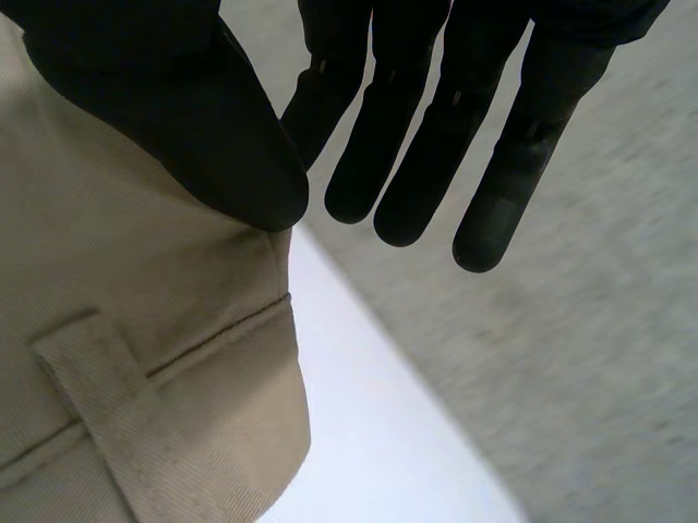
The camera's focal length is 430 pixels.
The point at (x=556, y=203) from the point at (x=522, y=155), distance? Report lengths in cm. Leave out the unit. 44.6
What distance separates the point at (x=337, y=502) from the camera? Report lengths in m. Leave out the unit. 0.286
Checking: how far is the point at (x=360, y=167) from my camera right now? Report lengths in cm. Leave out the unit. 14.1
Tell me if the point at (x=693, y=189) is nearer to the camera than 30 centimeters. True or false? false
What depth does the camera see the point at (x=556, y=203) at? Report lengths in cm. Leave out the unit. 52.0
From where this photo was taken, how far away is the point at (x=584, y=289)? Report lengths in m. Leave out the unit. 0.522
